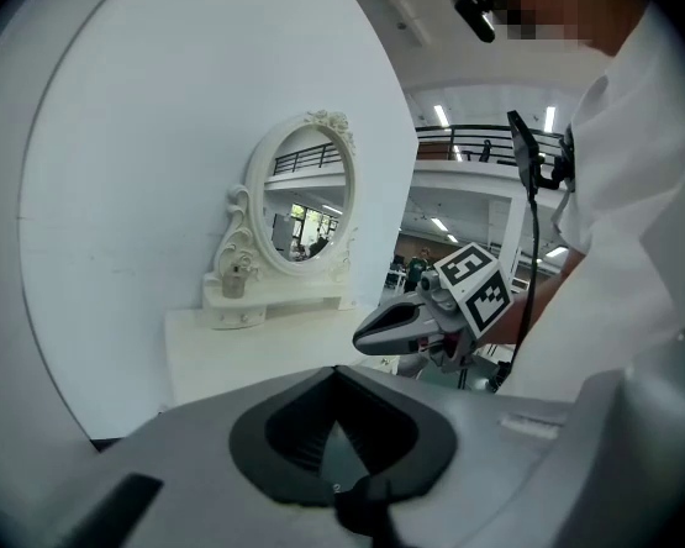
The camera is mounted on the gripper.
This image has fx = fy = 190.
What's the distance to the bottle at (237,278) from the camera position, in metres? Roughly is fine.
About 0.56 metres.
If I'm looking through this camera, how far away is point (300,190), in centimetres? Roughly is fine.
About 77 centimetres.
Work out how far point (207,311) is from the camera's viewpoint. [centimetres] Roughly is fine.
About 49 centimetres.
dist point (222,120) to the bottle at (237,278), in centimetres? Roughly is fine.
About 55 centimetres.
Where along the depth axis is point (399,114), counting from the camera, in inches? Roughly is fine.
About 46 inches.
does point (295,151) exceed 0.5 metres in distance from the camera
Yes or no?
Yes.
